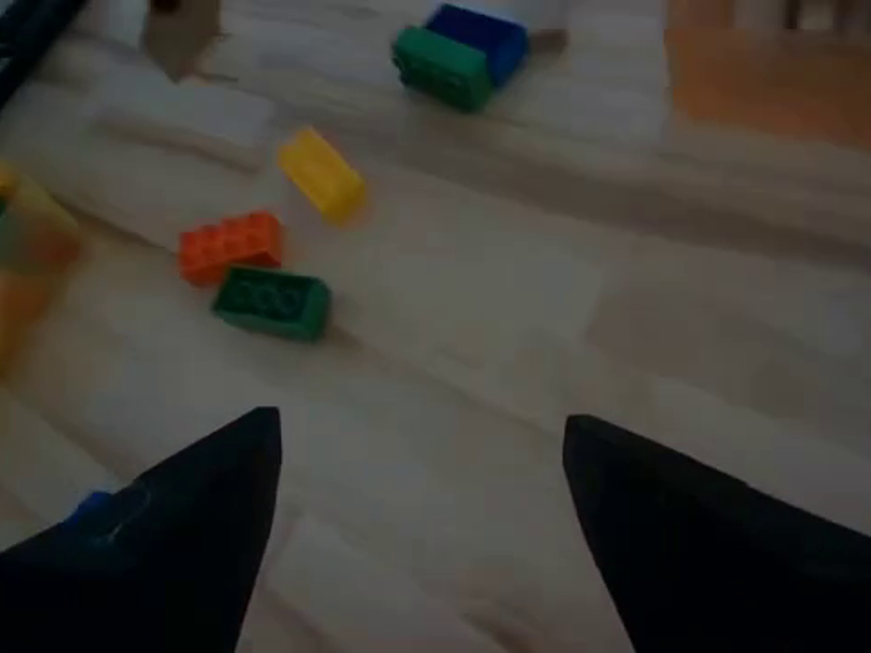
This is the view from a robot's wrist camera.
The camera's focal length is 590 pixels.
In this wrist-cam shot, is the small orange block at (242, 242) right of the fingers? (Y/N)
N
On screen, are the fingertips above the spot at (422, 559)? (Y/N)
Y
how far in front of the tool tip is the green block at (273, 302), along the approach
8.8 inches
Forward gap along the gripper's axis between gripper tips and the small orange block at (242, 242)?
10.4 inches
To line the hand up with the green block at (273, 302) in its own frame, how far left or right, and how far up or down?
2.7 inches to the left, 1.8 inches down
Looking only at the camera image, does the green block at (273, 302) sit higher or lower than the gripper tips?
higher
